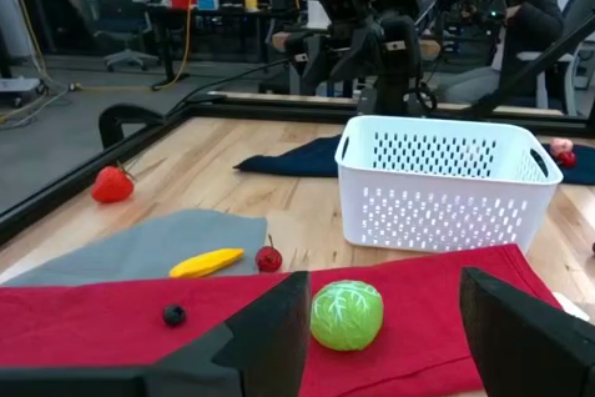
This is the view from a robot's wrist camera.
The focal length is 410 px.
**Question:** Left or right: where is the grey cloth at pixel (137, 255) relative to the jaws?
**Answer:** left

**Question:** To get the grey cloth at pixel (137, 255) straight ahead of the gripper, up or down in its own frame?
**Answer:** down

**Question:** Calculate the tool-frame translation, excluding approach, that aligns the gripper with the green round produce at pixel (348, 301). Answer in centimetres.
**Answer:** left: 0.9cm, down: 7.6cm

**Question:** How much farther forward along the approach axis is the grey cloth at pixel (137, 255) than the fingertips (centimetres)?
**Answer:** ~21.8cm

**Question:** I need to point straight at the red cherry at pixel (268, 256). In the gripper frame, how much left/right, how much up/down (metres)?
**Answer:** left: 0.077m, down: 0.096m

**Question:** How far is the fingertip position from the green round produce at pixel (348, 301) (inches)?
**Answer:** ~5.5in

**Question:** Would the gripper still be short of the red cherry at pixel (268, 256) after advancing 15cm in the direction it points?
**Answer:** yep

